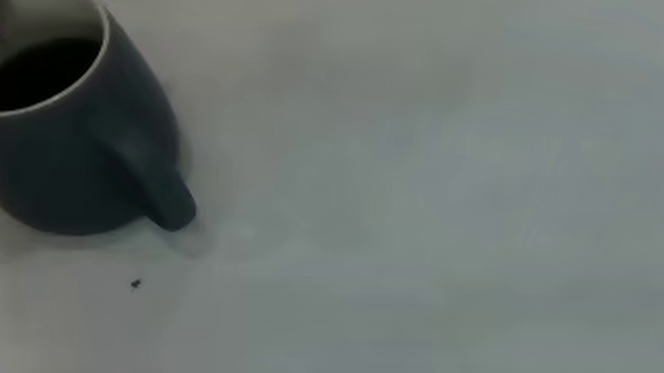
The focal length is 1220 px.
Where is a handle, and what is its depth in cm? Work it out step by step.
Pixel: (168, 204)
Edges: (120, 125), (182, 226)
Size in the image = √((182 - 120)² + (226 - 125)²) = 119 px
Actual size ≈ 5.6 cm
Depth = focal length × actual size / size in the image = 1220 × 5.6 / 119 = 57.4 cm
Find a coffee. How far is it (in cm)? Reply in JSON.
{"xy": [43, 69], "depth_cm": 61.0}
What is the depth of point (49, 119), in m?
0.536
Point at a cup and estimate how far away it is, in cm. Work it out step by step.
Pixel: (55, 109)
Edges: (10, 18), (115, 227)
Size in the image = √((115 - 10)² + (227 - 18)²) = 234 px
Actual size ≈ 11.1 cm
Depth = focal length × actual size / size in the image = 1220 × 11.1 / 234 = 57.9 cm
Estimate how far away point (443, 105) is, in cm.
62.8
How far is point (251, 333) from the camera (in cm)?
56.8
